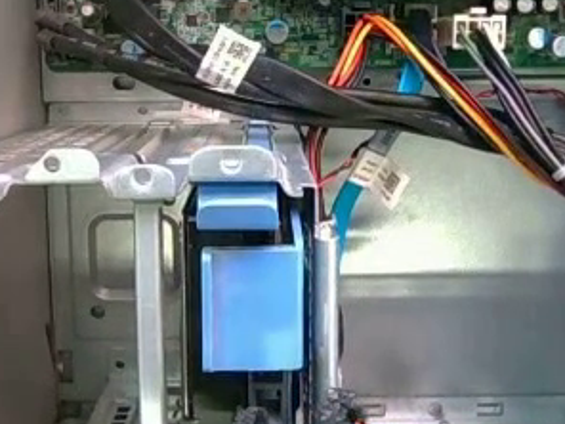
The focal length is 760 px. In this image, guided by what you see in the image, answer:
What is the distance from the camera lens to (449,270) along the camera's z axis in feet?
1.065

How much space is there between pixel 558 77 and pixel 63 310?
22.2 cm

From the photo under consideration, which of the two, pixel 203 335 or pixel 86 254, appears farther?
pixel 86 254

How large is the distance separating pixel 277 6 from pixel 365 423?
177mm

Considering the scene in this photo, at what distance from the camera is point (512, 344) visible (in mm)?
332

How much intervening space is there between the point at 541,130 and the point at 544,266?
10.1 centimetres

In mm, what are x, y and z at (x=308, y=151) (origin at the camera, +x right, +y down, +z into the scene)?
(8, -19, 239)

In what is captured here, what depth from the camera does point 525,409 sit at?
33.5 centimetres

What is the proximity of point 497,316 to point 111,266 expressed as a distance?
164 mm

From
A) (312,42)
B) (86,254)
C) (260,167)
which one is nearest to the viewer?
(260,167)

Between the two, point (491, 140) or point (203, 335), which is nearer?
point (203, 335)

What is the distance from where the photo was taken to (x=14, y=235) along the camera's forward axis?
26.2cm

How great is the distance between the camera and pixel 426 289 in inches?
12.82

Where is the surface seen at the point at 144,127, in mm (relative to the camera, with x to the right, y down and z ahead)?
(-50, -31, 270)

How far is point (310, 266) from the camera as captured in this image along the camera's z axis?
0.555ft

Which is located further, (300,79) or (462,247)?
(462,247)

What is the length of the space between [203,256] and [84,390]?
0.632ft

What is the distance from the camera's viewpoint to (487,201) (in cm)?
31.9

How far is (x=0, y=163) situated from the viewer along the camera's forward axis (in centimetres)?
18.0

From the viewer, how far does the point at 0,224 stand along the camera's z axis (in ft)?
0.813

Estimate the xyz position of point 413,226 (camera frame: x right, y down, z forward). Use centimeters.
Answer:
(5.4, 0.5, 32.0)

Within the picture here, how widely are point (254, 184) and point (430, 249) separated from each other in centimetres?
18.2

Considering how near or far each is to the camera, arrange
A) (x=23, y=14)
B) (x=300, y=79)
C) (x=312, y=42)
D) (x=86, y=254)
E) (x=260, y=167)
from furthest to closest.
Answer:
1. (x=86, y=254)
2. (x=312, y=42)
3. (x=23, y=14)
4. (x=300, y=79)
5. (x=260, y=167)
